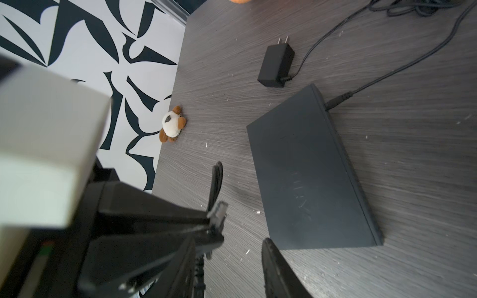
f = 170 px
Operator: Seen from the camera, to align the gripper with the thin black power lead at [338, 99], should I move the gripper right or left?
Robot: Right
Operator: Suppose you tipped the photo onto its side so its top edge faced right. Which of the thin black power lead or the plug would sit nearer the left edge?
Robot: The thin black power lead
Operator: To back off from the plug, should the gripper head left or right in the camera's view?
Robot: Left
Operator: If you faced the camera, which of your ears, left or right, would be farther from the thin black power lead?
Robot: Right
